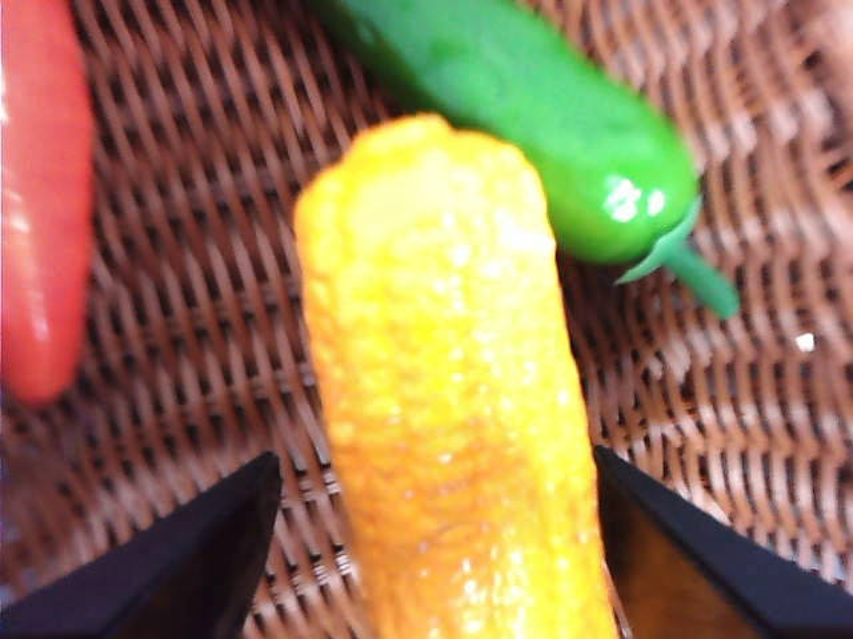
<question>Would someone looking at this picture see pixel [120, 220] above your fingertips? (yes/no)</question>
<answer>Yes</answer>
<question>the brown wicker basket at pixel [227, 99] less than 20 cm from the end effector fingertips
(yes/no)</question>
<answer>Yes</answer>
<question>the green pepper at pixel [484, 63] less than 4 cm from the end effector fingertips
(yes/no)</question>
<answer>No</answer>
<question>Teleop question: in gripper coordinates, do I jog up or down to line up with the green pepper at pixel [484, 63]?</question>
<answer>Up</answer>
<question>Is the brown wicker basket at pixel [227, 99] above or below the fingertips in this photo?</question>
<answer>Above</answer>
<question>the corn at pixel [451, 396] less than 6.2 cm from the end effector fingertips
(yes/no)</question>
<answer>Yes</answer>
